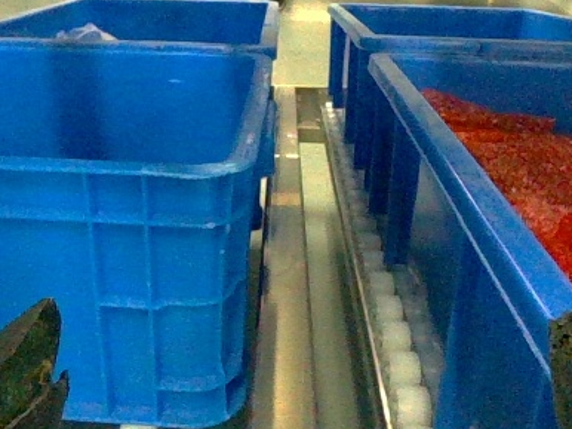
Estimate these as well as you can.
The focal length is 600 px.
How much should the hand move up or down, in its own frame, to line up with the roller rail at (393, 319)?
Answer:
It's 26.3 centimeters down in the gripper's frame.
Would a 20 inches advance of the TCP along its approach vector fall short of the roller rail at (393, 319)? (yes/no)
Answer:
no
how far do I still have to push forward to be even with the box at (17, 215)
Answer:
I'd say 16.9 centimeters.
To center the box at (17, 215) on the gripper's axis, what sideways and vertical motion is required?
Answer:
It's 12.6 centimeters to the left and 9.3 centimeters down.
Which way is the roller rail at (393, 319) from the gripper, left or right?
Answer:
The answer is right.
